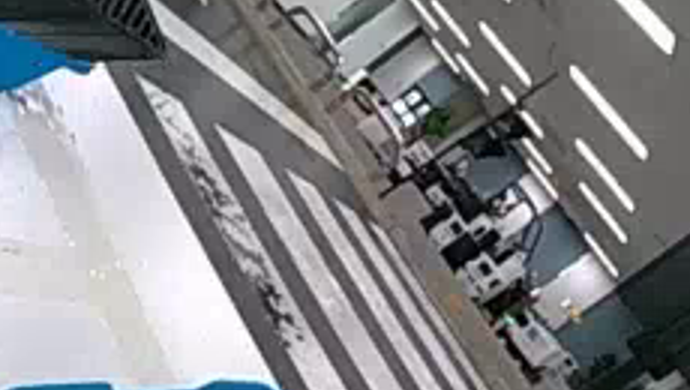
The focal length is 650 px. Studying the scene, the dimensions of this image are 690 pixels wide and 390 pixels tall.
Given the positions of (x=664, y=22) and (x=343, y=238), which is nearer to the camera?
(x=664, y=22)

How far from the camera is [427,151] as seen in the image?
7.34 metres

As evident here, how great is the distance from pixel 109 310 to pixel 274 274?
2777mm

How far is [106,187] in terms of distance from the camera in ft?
2.03

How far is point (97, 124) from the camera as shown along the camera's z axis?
0.69 meters

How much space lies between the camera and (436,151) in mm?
7318

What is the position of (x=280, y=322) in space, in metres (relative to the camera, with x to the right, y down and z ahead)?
(-0.283, 0.573, 2.919)

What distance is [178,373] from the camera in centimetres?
51.6

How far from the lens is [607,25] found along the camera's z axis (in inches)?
201.13

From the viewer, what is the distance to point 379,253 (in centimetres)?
609.0

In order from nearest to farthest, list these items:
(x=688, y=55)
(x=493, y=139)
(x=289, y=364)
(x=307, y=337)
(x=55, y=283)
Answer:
1. (x=55, y=283)
2. (x=289, y=364)
3. (x=307, y=337)
4. (x=688, y=55)
5. (x=493, y=139)

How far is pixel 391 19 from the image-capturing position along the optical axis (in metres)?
7.47

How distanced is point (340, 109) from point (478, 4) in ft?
6.25

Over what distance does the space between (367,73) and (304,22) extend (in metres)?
0.93

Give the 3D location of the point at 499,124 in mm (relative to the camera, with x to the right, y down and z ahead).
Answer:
(1714, -775, 7138)

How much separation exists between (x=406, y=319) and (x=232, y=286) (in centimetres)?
267.9

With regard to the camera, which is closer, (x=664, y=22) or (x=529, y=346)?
(x=664, y=22)

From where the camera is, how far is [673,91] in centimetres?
473.3

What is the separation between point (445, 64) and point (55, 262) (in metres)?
7.14

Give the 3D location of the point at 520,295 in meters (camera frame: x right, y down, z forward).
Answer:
(2.457, 1.409, 8.882)

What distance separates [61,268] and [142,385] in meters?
0.10

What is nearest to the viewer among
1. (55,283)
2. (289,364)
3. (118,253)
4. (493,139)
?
(55,283)
